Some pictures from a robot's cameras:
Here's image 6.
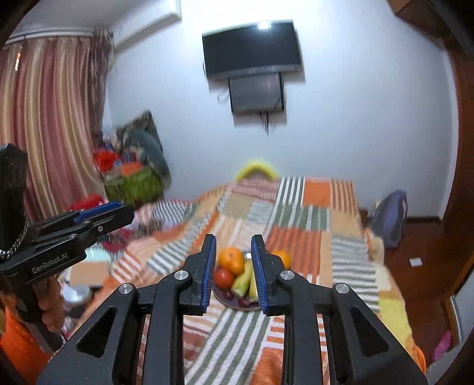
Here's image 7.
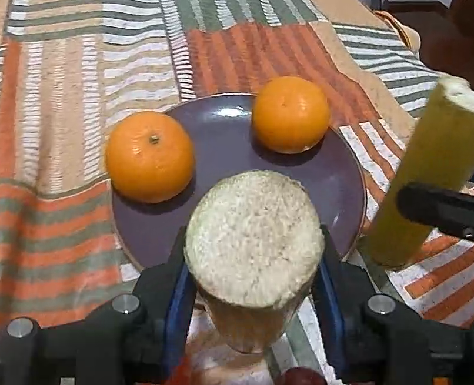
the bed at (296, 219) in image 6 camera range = 59 cm
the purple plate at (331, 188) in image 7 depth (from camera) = 28 cm
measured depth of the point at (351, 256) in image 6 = 42 cm
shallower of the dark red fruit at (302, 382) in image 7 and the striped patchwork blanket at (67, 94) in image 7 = The dark red fruit
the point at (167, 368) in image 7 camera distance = 7 cm
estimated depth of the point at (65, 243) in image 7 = 26 cm
